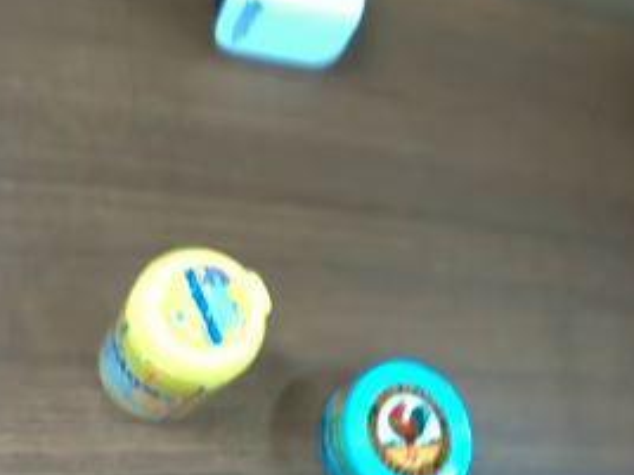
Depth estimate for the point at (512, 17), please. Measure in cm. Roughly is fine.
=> 63 centimetres
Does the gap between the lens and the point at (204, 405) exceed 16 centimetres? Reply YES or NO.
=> YES
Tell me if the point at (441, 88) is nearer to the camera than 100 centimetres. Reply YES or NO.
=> YES
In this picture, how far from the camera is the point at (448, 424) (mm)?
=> 403 millimetres
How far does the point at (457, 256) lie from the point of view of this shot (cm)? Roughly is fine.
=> 50 centimetres
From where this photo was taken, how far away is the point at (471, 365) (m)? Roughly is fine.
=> 0.47 metres
